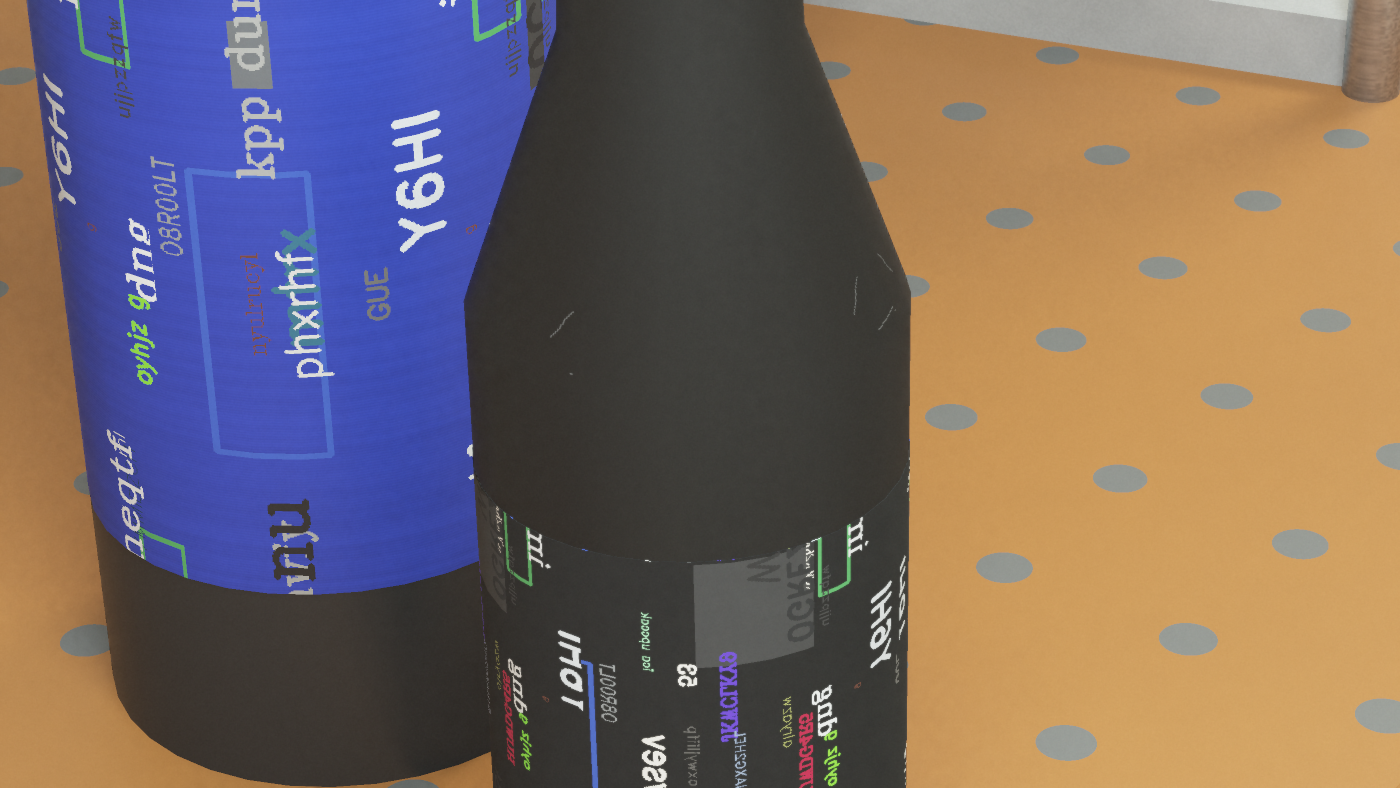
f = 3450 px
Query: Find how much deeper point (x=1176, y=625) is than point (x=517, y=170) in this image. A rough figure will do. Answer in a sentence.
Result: That's about 19 cm.
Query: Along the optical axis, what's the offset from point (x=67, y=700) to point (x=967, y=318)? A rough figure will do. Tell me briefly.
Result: About 12 cm further away.
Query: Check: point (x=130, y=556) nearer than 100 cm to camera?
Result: Yes.
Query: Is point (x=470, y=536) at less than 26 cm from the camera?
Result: No.
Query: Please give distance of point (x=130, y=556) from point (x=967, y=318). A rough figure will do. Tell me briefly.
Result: Roughly 22 cm.
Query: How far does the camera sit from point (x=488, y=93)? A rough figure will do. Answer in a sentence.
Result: It's roughly 55 cm from the lens.
